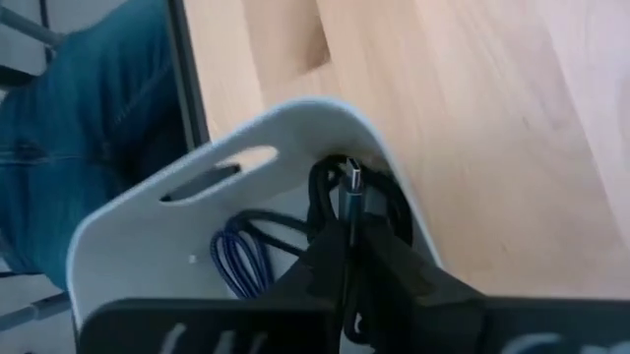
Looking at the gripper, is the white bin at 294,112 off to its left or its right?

Left

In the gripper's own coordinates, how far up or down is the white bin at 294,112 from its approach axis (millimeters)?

41 millimetres up

